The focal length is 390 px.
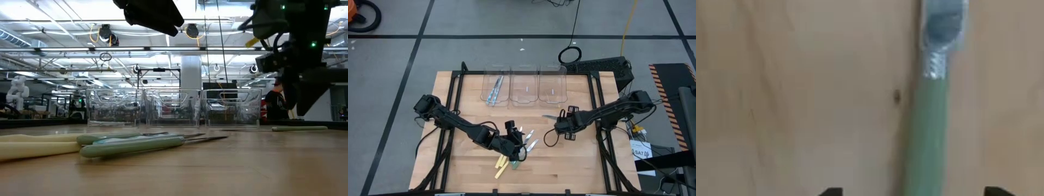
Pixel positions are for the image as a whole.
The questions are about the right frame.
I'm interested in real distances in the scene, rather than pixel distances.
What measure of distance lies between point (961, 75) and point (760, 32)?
0.076m

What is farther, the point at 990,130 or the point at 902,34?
the point at 990,130

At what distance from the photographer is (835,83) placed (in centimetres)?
13.9

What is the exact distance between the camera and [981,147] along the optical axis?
0.540 feet

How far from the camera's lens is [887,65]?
0.144 meters

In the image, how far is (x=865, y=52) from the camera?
0.140 metres

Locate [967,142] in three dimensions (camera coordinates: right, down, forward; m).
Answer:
(0.041, 0.018, 0.162)

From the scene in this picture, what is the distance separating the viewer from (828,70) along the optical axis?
137mm

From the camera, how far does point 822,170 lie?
0.144 meters

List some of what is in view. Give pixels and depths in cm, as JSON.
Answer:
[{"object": "green-handled knife", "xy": [922, 175], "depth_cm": 15.6}]

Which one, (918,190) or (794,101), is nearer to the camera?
(794,101)

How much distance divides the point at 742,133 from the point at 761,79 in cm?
2.0

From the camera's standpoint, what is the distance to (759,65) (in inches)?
5.11

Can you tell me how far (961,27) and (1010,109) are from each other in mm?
43

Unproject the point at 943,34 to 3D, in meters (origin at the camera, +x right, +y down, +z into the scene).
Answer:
(0.027, -0.023, 0.148)

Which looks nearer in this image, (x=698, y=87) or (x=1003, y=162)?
(x=698, y=87)

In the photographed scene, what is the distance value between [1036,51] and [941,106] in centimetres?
4.7

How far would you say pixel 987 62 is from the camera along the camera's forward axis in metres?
0.156
